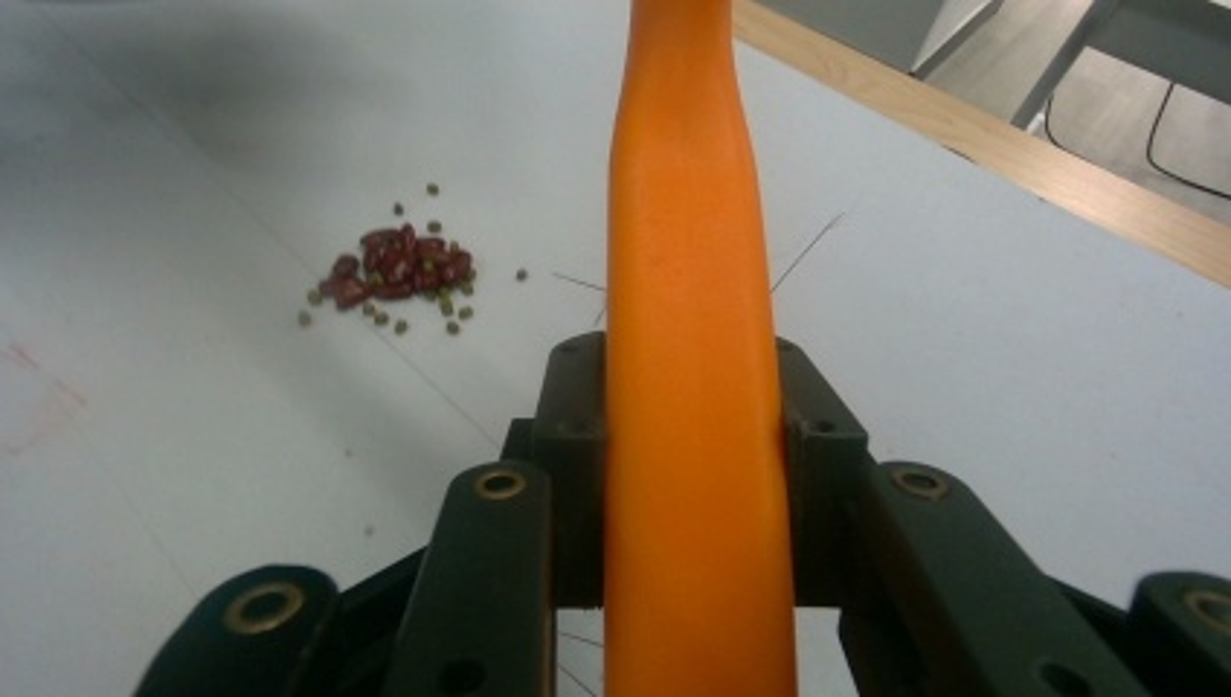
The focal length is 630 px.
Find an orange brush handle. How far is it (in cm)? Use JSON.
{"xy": [698, 530], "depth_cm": 7.5}
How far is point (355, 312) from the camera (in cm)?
24.3
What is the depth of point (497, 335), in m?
0.243
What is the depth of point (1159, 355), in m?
0.273
